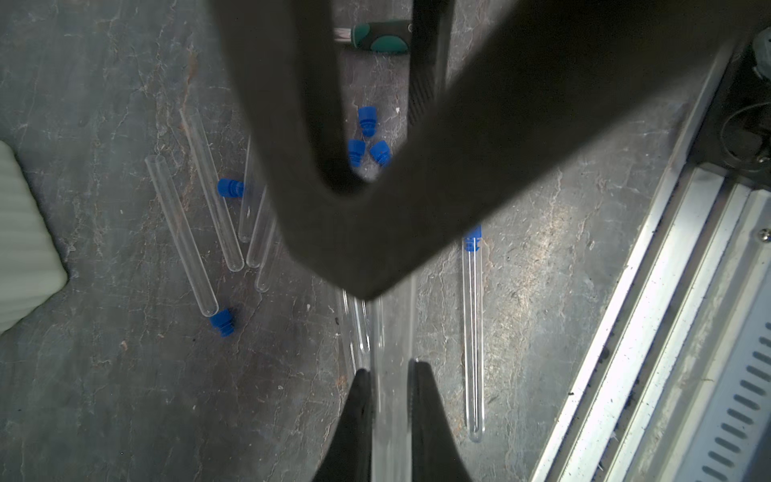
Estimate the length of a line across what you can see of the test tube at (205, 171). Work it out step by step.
Actual size: about 15.2 cm
Edges: (188, 112), (236, 271)
Apparent size = sqrt((236 - 188)^2 + (271 - 112)^2) = 166 px
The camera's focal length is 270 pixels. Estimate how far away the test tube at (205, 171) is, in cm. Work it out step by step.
Distance = focal length * actual size / apparent size = 270 * 15.2 / 166 = 24.7 cm
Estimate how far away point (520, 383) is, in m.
0.22
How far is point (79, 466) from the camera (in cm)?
25.6
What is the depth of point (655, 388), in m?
0.20
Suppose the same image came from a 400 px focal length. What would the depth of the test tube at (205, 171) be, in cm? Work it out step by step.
Distance = focal length * actual size / apparent size = 400 * 15.2 / 166 = 36.6 cm
